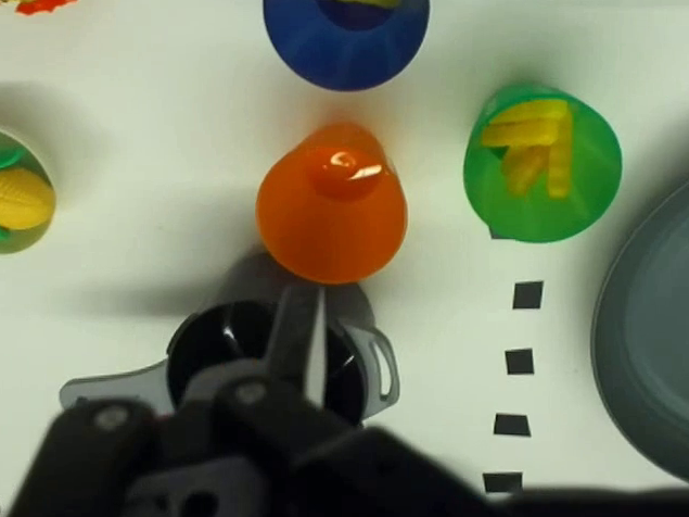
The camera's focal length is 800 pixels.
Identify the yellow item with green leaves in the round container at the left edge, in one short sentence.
It looks like a toy ear of corn.
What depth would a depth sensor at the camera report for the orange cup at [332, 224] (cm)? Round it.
46 cm
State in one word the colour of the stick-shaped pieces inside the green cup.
Yellow
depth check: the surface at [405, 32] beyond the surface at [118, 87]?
no
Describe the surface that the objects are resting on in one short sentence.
The objects are on a white surface with a row of black square marks.
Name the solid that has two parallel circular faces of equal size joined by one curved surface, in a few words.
A right circular cylinder
